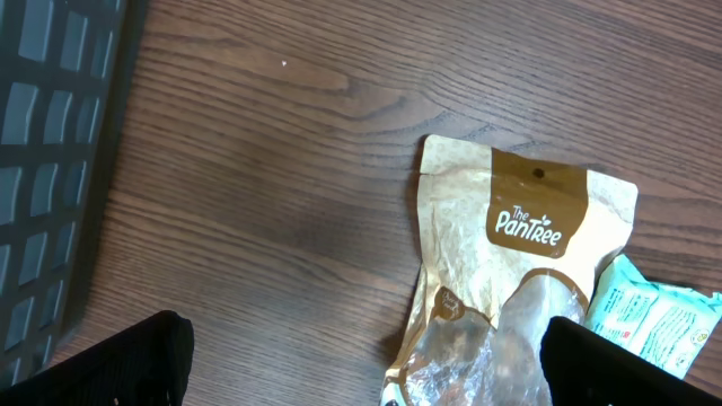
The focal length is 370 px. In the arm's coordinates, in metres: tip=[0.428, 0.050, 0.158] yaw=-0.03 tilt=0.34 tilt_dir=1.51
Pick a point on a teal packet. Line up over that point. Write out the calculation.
Teal packet: pixel (656, 317)
Where the gripper would land: (358, 225)
Gap right in the picture ≈ 0.198 m
Gap up in the picture ≈ -0.055 m
Picture right, in the arm's axes = (cos(yaw), sin(yaw)) = (cos(-0.03), sin(-0.03)) = (1.000, -0.030)
Picture up, in the arm's axes = (-sin(yaw), cos(yaw)) = (0.030, 1.000)
Move = gap right · picture right + gap up · picture up = 0.198 · (1.000, -0.030) + (-0.055) · (0.030, 1.000) = (0.196, -0.061) m
New position = tip + move = (0.428, 0.050) + (0.196, -0.061) = (0.624, -0.011) m
Length of the move = √(0.196² + (-0.061)²) = 0.205 m
Lined up before moving (within 0.02 m)? 0.205 ≥ 0.02, so no
